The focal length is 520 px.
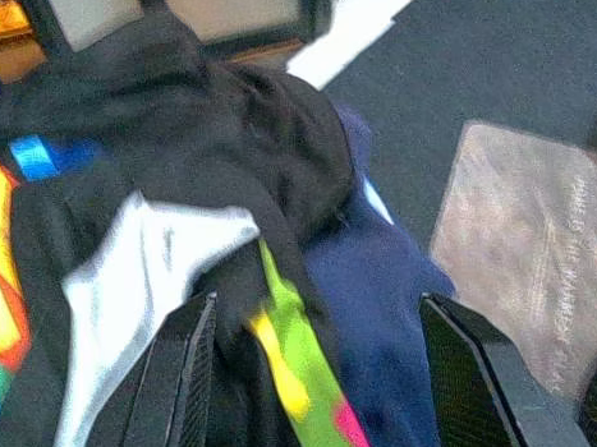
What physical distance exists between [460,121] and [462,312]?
0.918 metres

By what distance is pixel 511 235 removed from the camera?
83.3 centimetres

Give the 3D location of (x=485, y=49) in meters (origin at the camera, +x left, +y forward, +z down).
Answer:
(-0.365, 1.052, -0.341)

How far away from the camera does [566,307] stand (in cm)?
76.6

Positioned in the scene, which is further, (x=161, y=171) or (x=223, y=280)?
(x=161, y=171)

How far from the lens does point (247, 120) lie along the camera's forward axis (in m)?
0.242

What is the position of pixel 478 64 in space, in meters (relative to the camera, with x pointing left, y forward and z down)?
(-0.346, 1.031, -0.305)

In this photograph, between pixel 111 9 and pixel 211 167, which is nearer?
pixel 211 167

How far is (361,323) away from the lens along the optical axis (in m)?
0.198

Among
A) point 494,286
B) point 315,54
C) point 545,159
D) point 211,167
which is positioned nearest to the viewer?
point 211,167

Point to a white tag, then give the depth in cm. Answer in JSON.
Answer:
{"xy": [133, 286], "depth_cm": 14.3}

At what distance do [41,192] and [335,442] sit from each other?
12.8cm

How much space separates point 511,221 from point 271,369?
0.771 meters

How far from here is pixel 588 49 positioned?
3.427 feet

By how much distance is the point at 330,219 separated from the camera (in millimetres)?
226

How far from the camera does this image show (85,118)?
9.25 inches

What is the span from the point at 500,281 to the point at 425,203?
0.170 meters

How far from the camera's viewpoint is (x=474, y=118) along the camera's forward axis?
0.960 meters
